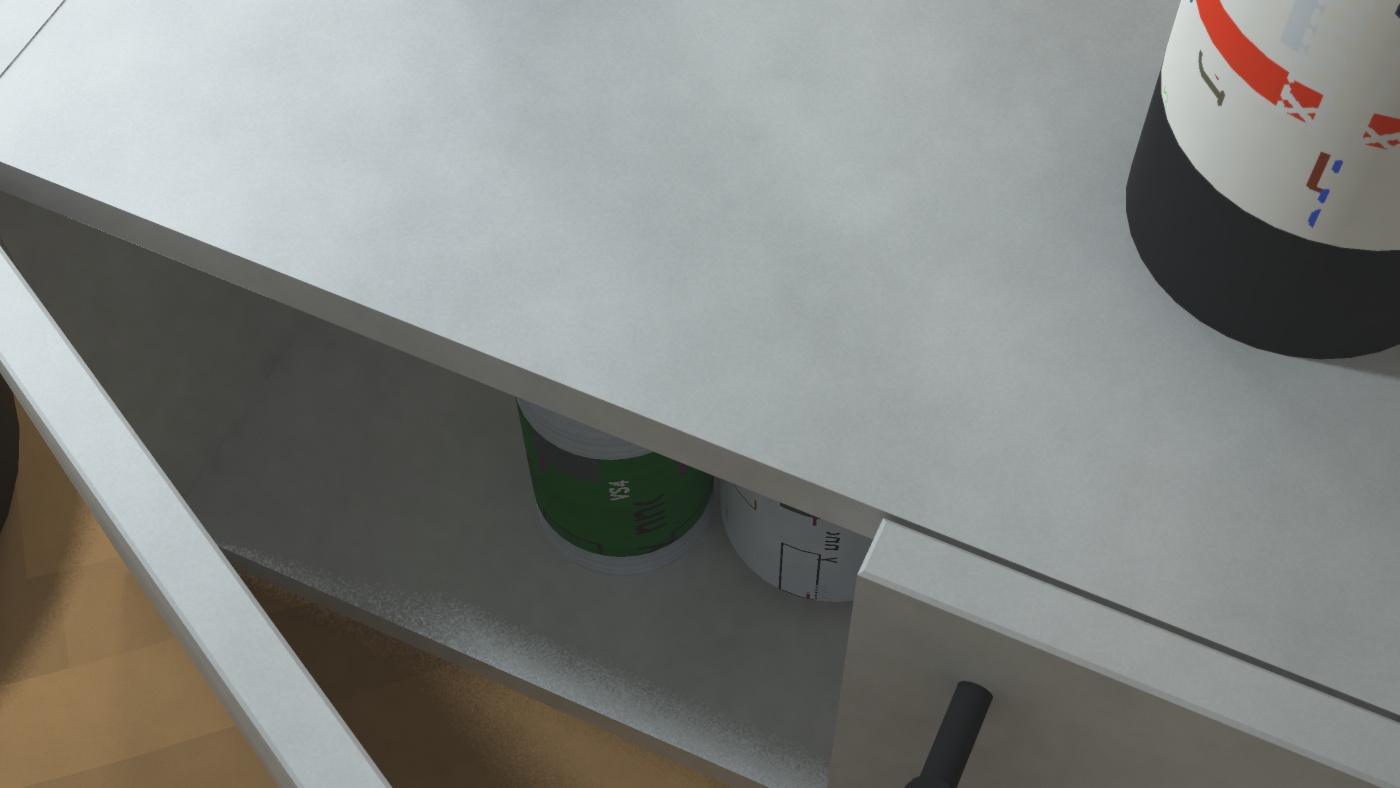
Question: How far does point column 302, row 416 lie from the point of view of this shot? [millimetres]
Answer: 615 mm

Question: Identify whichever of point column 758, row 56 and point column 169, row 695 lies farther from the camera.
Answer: Point column 169, row 695

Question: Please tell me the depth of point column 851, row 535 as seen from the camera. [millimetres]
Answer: 532 mm

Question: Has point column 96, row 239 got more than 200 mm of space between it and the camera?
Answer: Yes

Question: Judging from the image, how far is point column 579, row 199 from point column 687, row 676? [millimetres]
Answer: 202 mm

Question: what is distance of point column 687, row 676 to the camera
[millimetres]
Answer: 566 mm

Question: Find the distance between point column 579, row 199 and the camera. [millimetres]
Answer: 415 mm

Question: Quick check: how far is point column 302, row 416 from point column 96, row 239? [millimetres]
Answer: 131 mm

